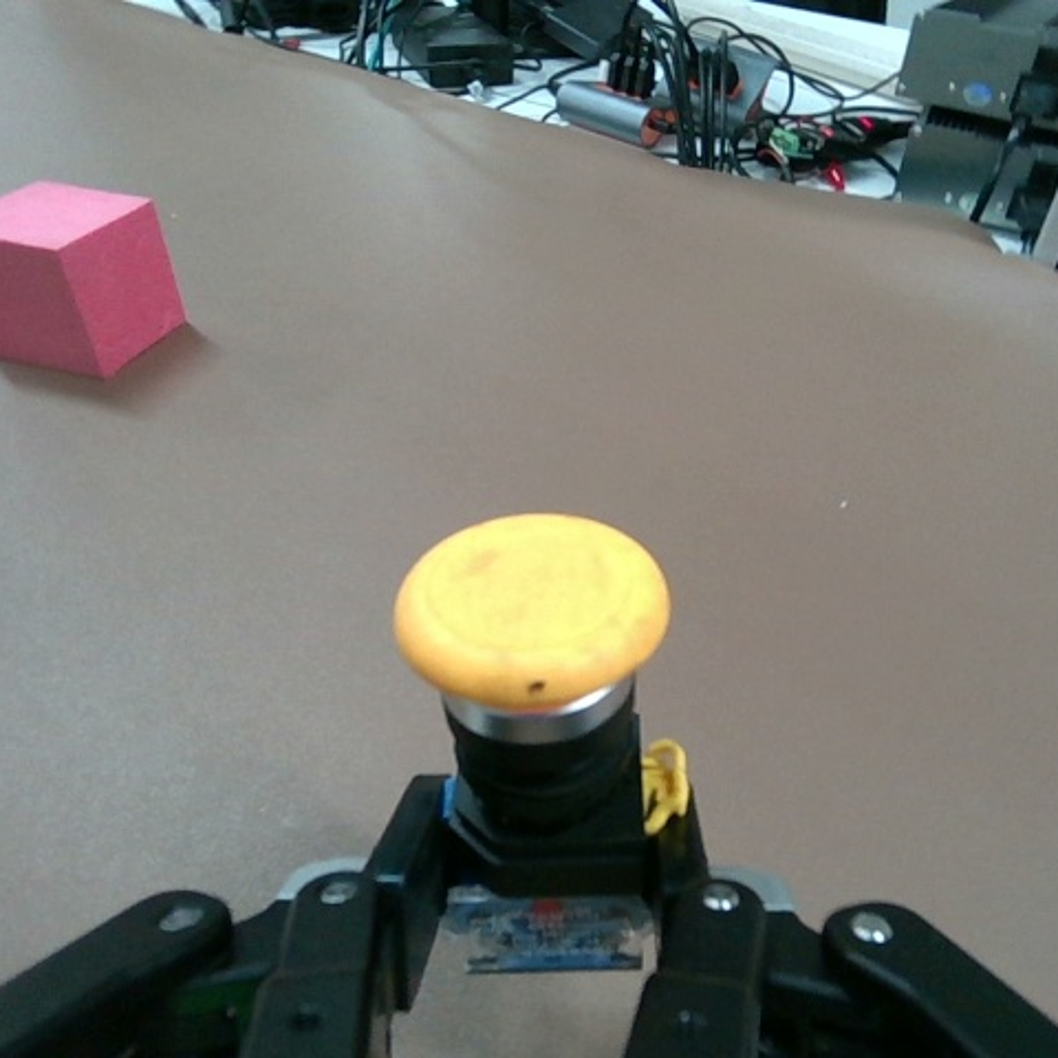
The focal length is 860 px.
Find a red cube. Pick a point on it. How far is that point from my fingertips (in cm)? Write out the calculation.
Where the fingertips would meet: at (550, 861), depth ≈ 16.4 cm
Red cube: at (60, 265), depth ≈ 33.5 cm
Forward = object depth - fingertip depth = 33.5 - 16.4 = 17.1 cm
Right of the fingertips ≈ -20.5 cm
Down from the fingertips ≈ -17.0 cm
Distance = √(forward² + right² + down²) = √(17.1² + (-20.5)² + (-17.0)²) = 31.6 cm
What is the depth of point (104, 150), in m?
0.584
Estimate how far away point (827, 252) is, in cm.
52.3
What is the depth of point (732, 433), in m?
0.370
